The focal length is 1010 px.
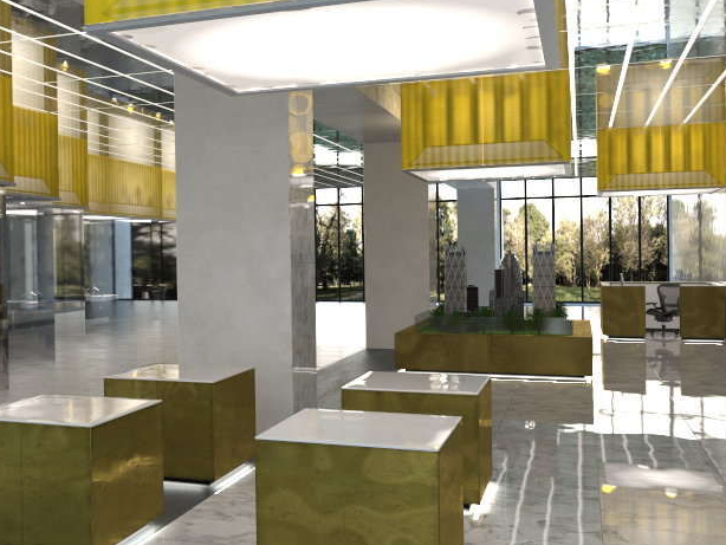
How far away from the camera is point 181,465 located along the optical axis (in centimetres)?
1076

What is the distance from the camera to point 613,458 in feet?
43.9

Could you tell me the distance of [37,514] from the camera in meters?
7.84

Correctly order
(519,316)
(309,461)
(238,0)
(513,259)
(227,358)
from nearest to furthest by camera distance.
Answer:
(238,0) < (309,461) < (227,358) < (519,316) < (513,259)

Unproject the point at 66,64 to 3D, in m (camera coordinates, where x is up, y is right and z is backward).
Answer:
(3.67, -5.06, -17.08)

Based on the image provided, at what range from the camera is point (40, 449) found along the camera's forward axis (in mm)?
7828

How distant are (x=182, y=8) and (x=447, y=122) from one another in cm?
1457

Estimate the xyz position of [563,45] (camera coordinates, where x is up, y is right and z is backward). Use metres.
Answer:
(3.77, 3.18, -18.27)

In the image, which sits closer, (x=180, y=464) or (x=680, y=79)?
(x=180, y=464)

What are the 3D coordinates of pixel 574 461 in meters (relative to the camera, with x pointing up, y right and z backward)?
(-2.23, 2.36, -13.05)

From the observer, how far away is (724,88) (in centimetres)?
2428

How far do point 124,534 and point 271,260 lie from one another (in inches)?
232

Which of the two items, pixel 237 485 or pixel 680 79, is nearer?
pixel 237 485

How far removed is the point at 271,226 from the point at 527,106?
871cm

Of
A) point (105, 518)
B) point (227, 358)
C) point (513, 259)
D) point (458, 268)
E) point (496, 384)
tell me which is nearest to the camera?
point (105, 518)

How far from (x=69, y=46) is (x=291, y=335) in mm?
6100

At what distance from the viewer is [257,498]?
24.6 feet

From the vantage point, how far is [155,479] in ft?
29.7

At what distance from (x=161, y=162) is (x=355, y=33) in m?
29.3

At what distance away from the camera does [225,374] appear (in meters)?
11.4

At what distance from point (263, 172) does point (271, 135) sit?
499 millimetres

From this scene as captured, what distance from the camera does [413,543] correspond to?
730 cm

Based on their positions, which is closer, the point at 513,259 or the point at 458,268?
the point at 458,268
